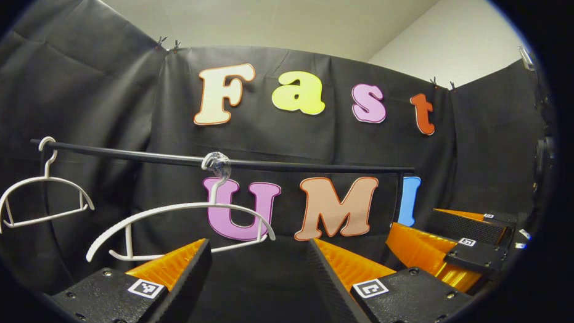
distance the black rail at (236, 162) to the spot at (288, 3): 195.6 centimetres
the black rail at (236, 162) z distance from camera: 29.1 centimetres
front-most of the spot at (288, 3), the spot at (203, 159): the spot at (203, 159)
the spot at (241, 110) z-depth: 76.7 centimetres
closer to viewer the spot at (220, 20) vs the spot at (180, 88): the spot at (180, 88)
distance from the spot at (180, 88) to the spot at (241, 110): 35.0 centimetres
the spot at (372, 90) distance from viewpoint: 80.9 centimetres
